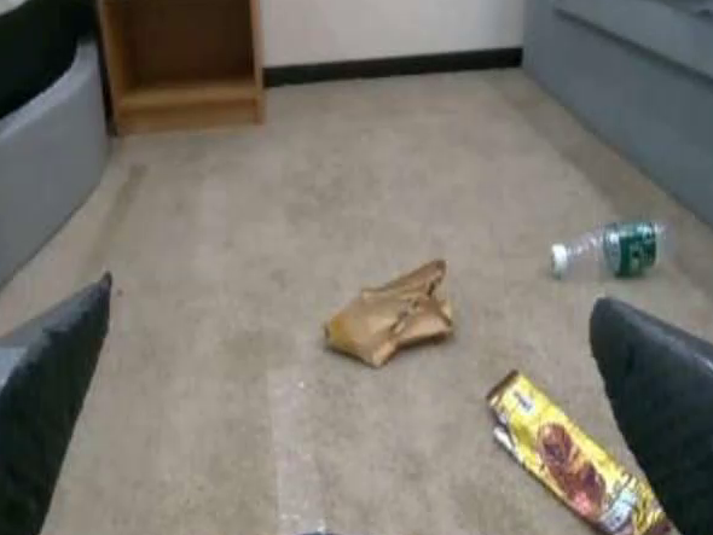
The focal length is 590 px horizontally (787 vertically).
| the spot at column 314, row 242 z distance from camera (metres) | 1.069 |
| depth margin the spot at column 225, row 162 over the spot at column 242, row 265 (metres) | 0.377 |
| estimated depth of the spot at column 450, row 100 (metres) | 1.698 |
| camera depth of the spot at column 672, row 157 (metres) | 1.166 |
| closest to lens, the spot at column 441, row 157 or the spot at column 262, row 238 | spot at column 262, row 238 |
